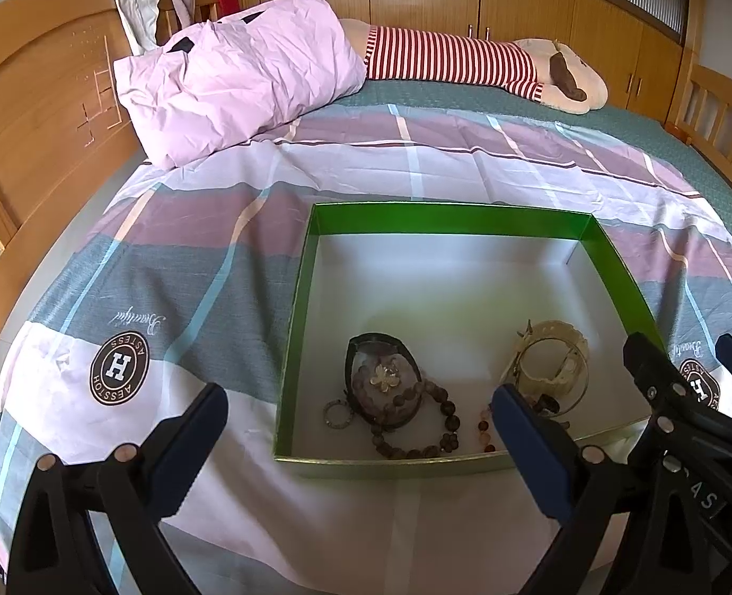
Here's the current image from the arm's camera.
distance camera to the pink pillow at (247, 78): 0.47 meters
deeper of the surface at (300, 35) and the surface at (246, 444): the surface at (300, 35)
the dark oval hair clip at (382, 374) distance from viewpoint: 0.24 meters
